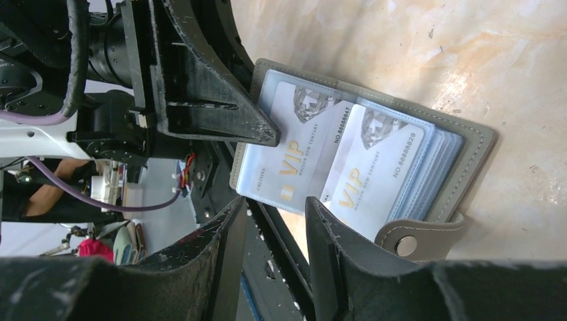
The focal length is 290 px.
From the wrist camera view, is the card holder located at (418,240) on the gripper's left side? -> No
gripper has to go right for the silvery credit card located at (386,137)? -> Yes
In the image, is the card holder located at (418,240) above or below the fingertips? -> Below.
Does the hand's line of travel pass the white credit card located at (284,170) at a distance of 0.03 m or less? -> Yes
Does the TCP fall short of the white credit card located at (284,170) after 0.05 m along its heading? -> No
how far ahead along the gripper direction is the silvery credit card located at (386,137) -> Approximately 0.027 m.
